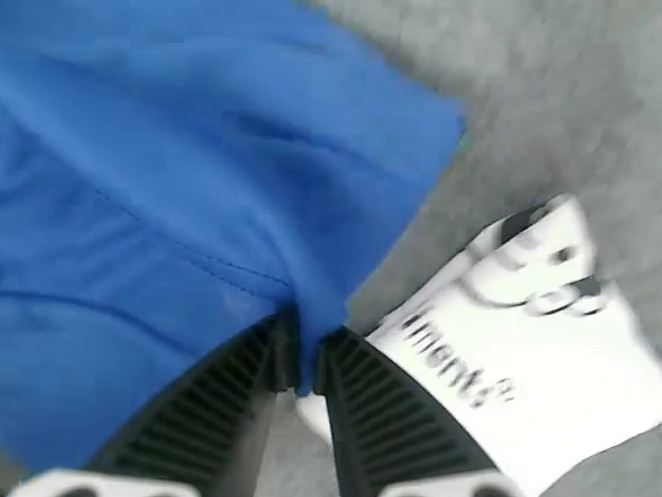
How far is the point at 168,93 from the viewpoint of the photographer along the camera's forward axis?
0.21 metres

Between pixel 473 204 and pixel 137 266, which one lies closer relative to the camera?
pixel 137 266

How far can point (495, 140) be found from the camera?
259mm

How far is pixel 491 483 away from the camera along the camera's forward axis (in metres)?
0.07

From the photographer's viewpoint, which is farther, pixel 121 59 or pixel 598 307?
pixel 598 307

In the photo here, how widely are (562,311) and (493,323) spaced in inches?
1.68

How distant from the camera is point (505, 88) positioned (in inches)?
9.96

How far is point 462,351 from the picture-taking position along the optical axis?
0.27 meters

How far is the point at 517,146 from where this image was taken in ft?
0.86

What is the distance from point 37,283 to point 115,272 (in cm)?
3.2

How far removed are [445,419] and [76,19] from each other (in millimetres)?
202

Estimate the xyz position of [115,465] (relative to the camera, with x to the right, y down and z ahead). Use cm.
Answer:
(-3.3, 3.3, 8.0)

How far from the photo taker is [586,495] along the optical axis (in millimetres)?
335

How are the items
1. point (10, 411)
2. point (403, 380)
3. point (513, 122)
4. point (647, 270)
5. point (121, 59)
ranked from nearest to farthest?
1. point (403, 380)
2. point (121, 59)
3. point (10, 411)
4. point (513, 122)
5. point (647, 270)

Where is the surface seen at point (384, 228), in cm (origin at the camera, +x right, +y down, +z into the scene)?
(2.4, -0.9, 23.1)

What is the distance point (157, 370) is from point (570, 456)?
0.23 meters

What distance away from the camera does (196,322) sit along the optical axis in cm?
23.2

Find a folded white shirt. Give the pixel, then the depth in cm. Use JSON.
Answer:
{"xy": [521, 343], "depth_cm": 27.6}
